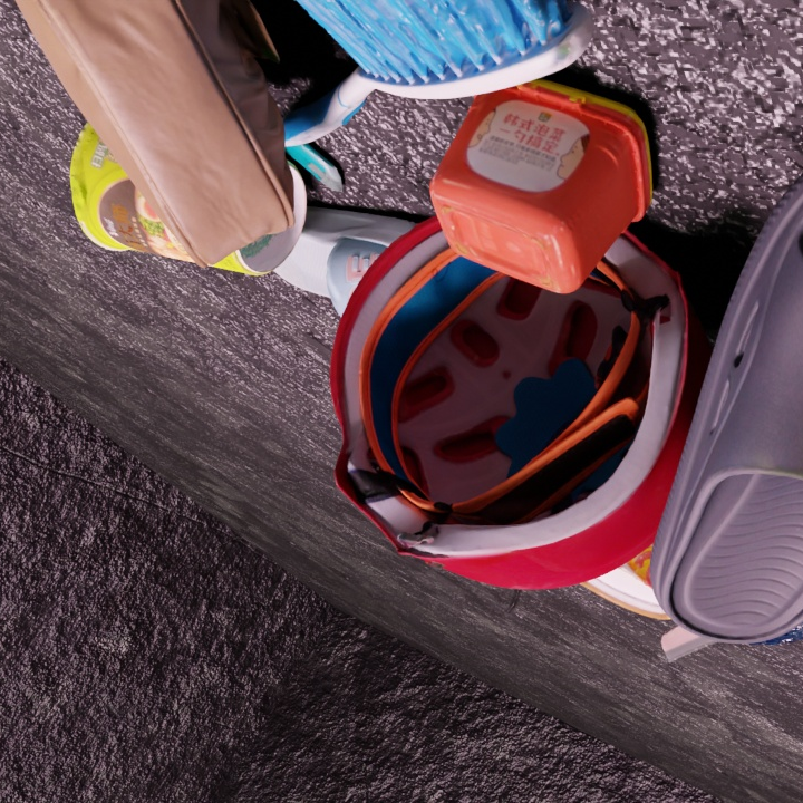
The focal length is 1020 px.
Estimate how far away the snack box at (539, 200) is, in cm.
49.3
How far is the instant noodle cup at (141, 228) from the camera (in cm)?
69.4
